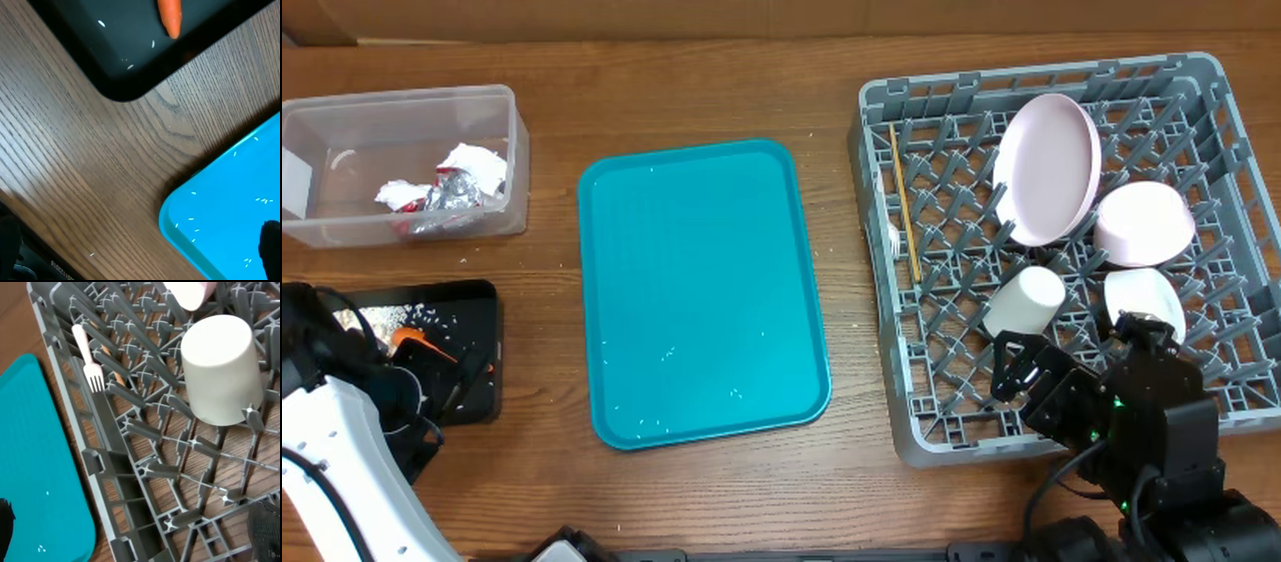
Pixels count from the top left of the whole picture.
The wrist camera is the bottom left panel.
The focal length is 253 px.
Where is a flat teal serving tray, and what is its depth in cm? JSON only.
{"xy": [16, 461], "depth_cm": 47.5}
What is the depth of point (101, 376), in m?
0.359
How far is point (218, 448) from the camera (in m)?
0.284
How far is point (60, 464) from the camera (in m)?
0.417
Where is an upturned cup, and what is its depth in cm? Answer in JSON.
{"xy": [218, 371], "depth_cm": 20.1}
